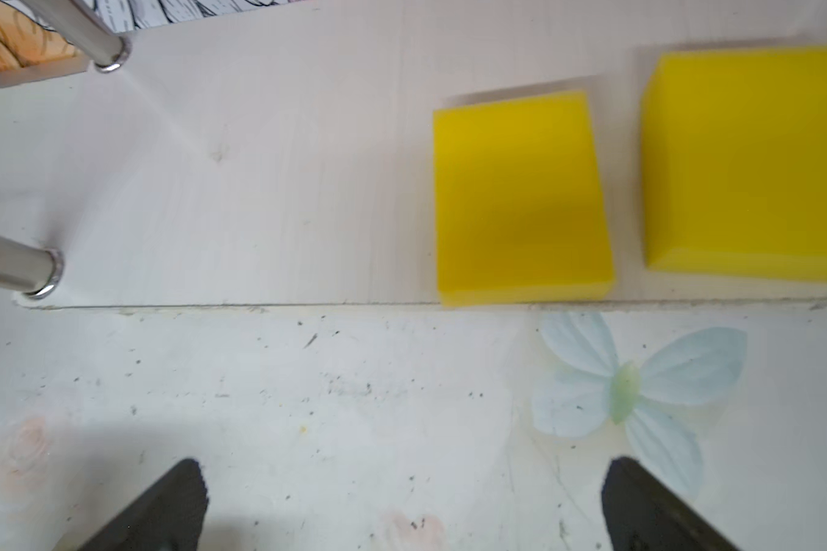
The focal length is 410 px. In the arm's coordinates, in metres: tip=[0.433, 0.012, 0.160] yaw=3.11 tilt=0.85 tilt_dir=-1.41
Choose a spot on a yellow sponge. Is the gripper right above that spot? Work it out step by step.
Yellow sponge: at (767, 199)
Spot straight below the gripper: (466, 436)
Gap right in the picture ≈ 0.126 m
Gap up in the picture ≈ 0.084 m
Picture right, in the arm's axes = (cos(yaw), sin(yaw)) = (cos(3.11), sin(3.11)) = (-1.000, 0.032)
Picture up, in the arm's axes = (-sin(yaw), cos(yaw)) = (-0.032, -1.000)
Move = gap right × picture right + gap up × picture up = 0.126 × (-1.000, 0.032) + 0.084 × (-0.032, -1.000) = (-0.129, -0.080) m
Goal = tip + move = (0.433, 0.012) + (-0.129, -0.080) = (0.304, -0.068) m
Length of the move = √((-0.129)² + (-0.080)²) = 0.152 m
Lined up (within 0.02 m)? 0.152 ≥ 0.02, so no
